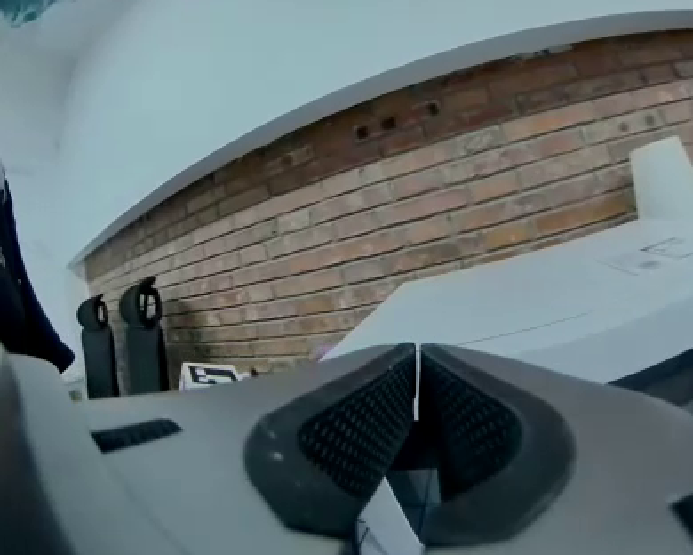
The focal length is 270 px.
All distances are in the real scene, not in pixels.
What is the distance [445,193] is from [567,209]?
0.968ft

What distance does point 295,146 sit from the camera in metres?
0.727

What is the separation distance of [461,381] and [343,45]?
0.677m

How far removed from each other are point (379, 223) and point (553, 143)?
471 millimetres

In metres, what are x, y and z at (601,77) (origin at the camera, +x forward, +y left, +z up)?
(0.333, -0.592, 0.455)

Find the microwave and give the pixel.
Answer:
[622,303]

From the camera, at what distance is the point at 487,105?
1.582ft

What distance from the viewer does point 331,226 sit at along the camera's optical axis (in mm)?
725

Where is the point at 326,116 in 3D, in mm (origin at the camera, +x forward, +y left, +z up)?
(617, 69, 404)

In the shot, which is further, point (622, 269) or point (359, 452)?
point (622, 269)

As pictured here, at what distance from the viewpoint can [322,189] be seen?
716 mm

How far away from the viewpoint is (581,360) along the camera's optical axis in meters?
0.125

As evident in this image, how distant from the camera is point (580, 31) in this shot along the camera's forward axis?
0.271 metres

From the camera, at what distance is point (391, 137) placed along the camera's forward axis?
0.602m

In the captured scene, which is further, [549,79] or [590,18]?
[549,79]

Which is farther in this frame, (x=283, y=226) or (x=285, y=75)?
(x=283, y=226)

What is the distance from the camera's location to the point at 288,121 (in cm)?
61.3

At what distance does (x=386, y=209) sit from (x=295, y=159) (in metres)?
0.314
